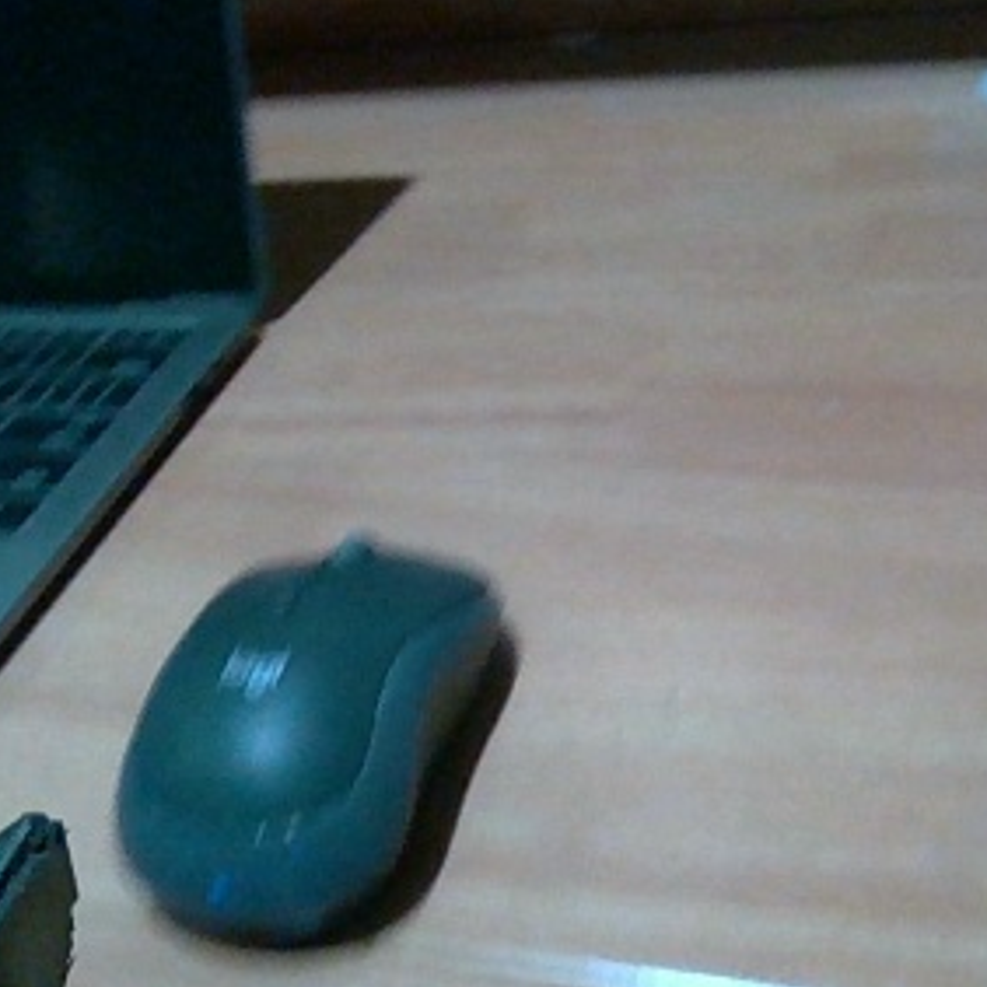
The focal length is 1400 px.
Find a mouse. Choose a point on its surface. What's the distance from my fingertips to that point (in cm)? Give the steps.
Where the fingertips would meet: at (624, 872), depth ≈ 10.0 cm
Mouse: at (292, 726), depth ≈ 23.3 cm
Ahead = object depth - fingertip depth = 23.3 - 10.0 = 13.3 cm
Right of the fingertips ≈ -4.5 cm
Down from the fingertips ≈ 0.5 cm
Total distance = √(ahead² + right² + down²) = √(13.3² + (-4.5)² + 0.5²) = 14.0 cm
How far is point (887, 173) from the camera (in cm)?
47.1
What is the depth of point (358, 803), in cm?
23.2
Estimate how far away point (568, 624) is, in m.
0.303
